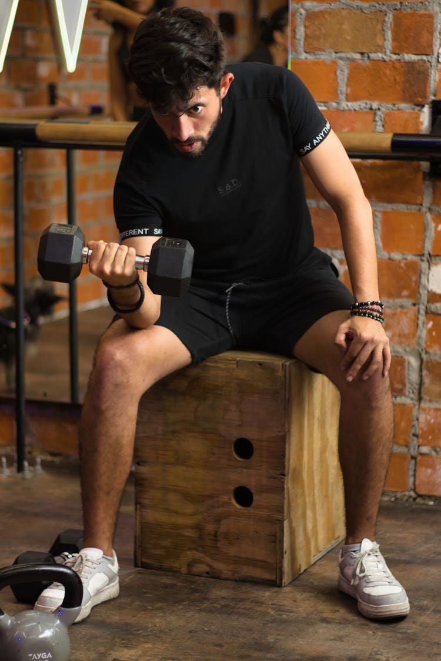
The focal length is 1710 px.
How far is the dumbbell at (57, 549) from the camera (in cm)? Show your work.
Edge pixels: (79, 529), (18, 602)
Actual span ≈ 19.3 cm
Apparent span = √((79 - 18)² + (602 - 529)²) = 95 px
Distance from the camera = focal length × actual span / apparent span = 1710 × 19.3 / 95 = 347.4 cm
